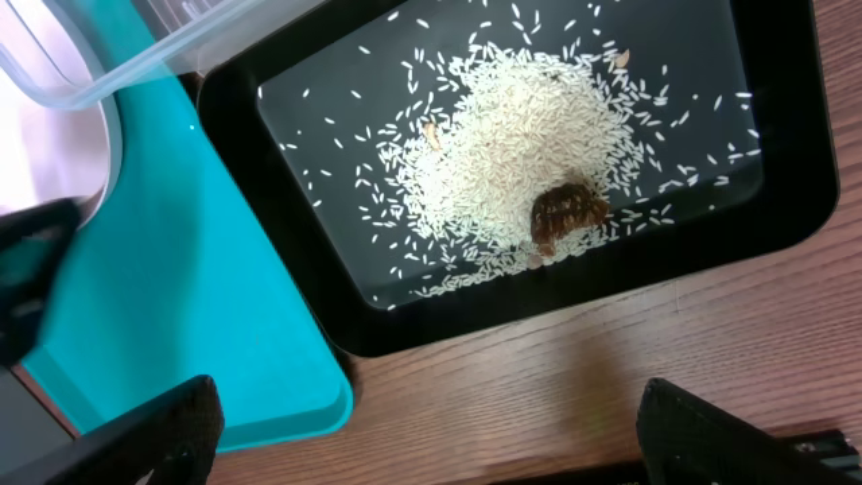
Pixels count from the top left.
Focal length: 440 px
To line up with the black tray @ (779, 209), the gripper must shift right.
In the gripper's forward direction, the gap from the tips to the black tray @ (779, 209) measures 5 in.
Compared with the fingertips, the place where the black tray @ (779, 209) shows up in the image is higher.
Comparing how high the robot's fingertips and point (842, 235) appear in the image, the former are lower.
